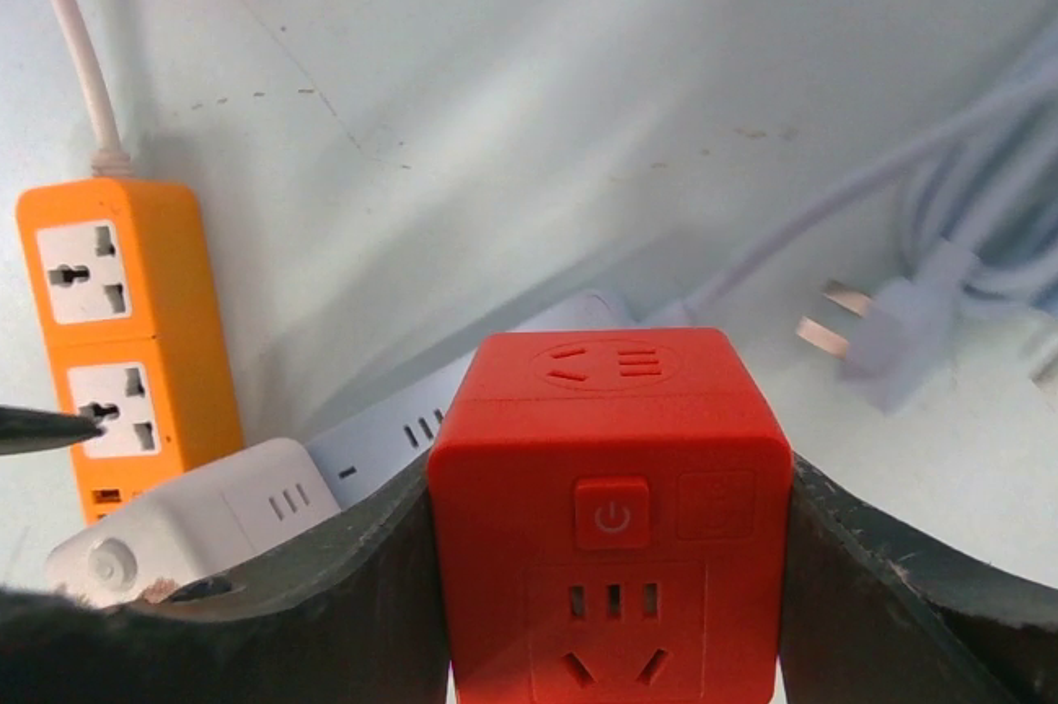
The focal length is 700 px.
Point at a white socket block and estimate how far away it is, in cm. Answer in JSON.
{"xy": [80, 256], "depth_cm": 24.2}
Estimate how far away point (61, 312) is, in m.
0.25
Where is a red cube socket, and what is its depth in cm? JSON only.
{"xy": [613, 460], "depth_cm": 11.0}
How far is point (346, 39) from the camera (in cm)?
24.0
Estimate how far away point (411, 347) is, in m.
0.26
